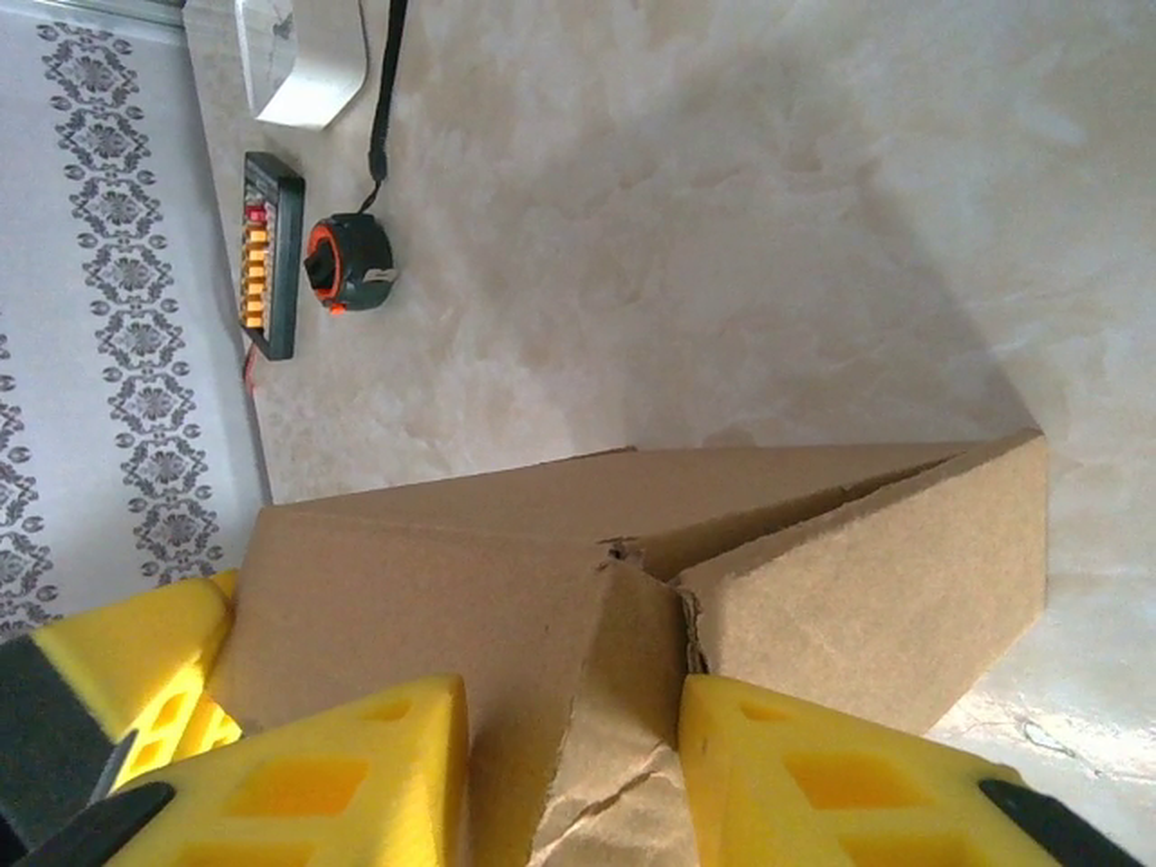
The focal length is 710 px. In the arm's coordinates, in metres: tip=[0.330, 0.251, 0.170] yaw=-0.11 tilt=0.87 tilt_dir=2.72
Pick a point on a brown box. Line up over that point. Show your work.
Brown box: at (857, 578)
Going straight down, the gripper lands at: (583, 709)
Error right in the picture ≈ 0.009 m
Error up in the picture ≈ 0.006 m
Picture right, in the arm's axes = (cos(yaw), sin(yaw)) = (cos(-0.11), sin(-0.11)) = (0.994, -0.110)
Picture up, in the arm's axes = (-sin(yaw), cos(yaw)) = (0.110, 0.994)
Move = error right * picture right + error up * picture up = 0.009 * (0.994, -0.110) + 0.006 * (0.110, 0.994) = (0.010, 0.005) m
New position = tip + move = (0.330, 0.251) + (0.010, 0.005) = (0.340, 0.256) m
Distance to move = sqrt(0.010^2 + 0.005^2) = 0.011 m
Lined up already (within 0.02 m)? 0.011 < 0.02, so yes
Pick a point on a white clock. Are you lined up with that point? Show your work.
White clock: at (302, 46)
Going straight down, the gripper lands at: (583, 709)
Error right in the picture ≈ -0.351 m
Error up in the picture ≈ 0.182 m
Picture right, in the arm's axes = (cos(yaw), sin(yaw)) = (cos(-0.11), sin(-0.11)) = (0.994, -0.110)
Picture up, in the arm's axes = (-sin(yaw), cos(yaw)) = (0.110, 0.994)
Move = error right * picture right + error up * picture up = -0.351 * (0.994, -0.110) + 0.182 * (0.110, 0.994) = (-0.329, 0.220) m
New position = tip + move = (0.330, 0.251) + (-0.329, 0.220) = (0.001, 0.471) m
Distance to move = sqrt((-0.329)^2 + 0.220^2) = 0.396 m
Lined up (within 0.02 m)? 0.396 >= 0.02, so no
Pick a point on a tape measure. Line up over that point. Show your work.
Tape measure: at (351, 271)
Going straight down, the gripper lands at: (583, 709)
Error right in the picture ≈ -0.332 m
Error up in the picture ≈ 0.062 m
Picture right, in the arm's axes = (cos(yaw), sin(yaw)) = (cos(-0.11), sin(-0.11)) = (0.994, -0.110)
Picture up, in the arm's axes = (-sin(yaw), cos(yaw)) = (0.110, 0.994)
Move = error right * picture right + error up * picture up = -0.332 * (0.994, -0.110) + 0.062 * (0.110, 0.994) = (-0.323, 0.098) m
New position = tip + move = (0.330, 0.251) + (-0.323, 0.098) = (0.007, 0.349) m
Distance to move = sqrt((-0.323)^2 + 0.098^2) = 0.338 m
Lined up already (within 0.02 m)? 0.338 >= 0.02, so no
